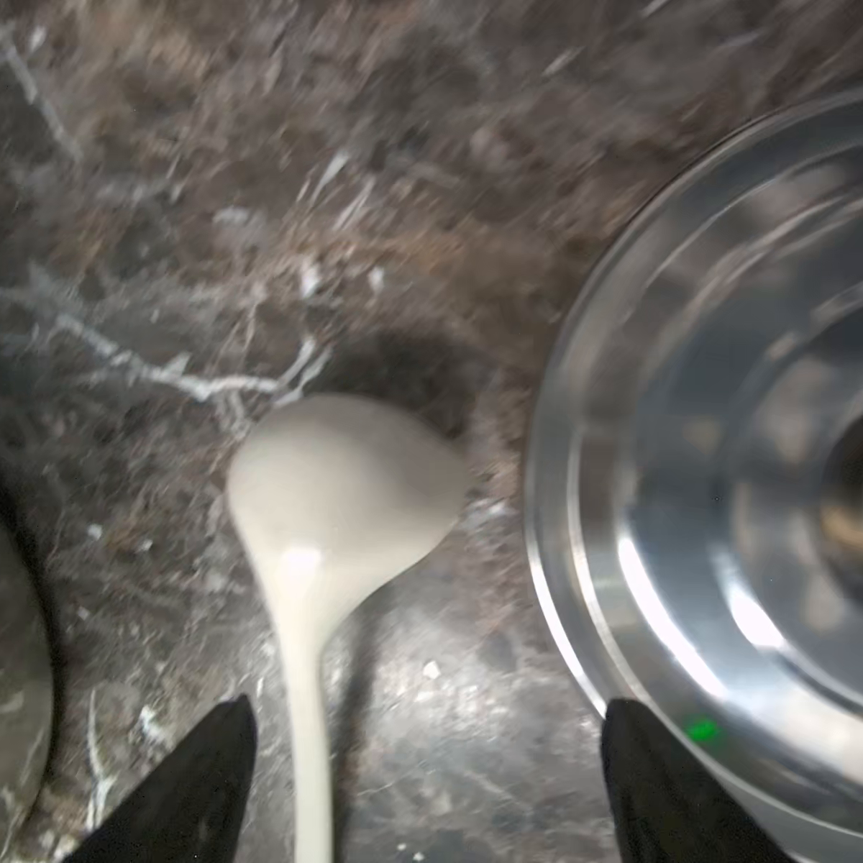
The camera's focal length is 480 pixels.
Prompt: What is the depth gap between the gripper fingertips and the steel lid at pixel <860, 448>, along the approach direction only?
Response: about 3 in

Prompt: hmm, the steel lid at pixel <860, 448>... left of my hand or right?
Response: right

